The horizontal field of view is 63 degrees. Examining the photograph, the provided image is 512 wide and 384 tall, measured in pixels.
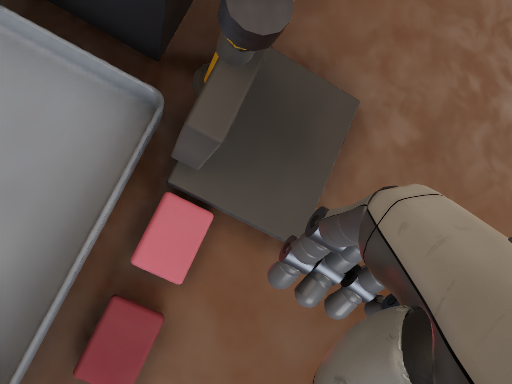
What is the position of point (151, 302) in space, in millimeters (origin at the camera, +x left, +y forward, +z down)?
(66, 263, 70)

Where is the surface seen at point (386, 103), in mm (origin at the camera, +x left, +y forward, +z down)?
(-104, 330, -70)

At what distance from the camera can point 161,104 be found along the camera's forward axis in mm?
249

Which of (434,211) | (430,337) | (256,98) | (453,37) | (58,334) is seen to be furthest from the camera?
(453,37)

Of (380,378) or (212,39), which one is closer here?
(380,378)

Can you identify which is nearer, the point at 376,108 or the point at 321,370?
the point at 321,370

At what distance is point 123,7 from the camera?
229 millimetres

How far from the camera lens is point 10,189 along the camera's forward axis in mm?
246

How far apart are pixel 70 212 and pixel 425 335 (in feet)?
0.733

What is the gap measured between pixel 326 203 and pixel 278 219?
45mm

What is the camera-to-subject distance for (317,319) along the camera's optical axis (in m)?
0.293

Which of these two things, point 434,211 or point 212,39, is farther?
point 212,39

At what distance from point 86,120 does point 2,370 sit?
0.502 feet

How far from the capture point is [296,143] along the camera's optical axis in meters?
0.291

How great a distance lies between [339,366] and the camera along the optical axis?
3.85 inches

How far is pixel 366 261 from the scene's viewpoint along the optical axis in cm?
12.4

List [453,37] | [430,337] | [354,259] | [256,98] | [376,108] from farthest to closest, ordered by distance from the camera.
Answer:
[453,37] > [376,108] > [256,98] > [354,259] > [430,337]

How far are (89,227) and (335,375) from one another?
0.655ft

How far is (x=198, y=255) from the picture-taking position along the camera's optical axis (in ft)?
0.902

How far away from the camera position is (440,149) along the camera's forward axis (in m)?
0.339

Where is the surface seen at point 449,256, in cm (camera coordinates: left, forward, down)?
(-4.4, 9.4, 1.5)

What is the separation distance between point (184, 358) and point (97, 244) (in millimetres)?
91

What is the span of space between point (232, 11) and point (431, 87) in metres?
0.244
